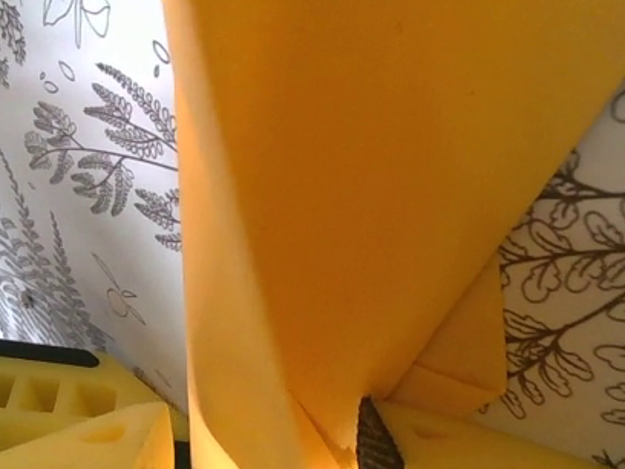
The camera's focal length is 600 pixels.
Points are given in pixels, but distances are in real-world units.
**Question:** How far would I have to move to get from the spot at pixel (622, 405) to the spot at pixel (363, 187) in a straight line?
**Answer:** 3.6cm

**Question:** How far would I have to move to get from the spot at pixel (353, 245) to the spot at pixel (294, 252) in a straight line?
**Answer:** 0.8cm

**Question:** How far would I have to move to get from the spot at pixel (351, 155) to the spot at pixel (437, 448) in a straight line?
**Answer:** 3.6cm

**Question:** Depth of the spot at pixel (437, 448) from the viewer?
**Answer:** 7.3cm

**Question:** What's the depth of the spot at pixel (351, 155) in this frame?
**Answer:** 6.9cm

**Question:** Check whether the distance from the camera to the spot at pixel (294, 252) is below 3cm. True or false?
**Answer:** False

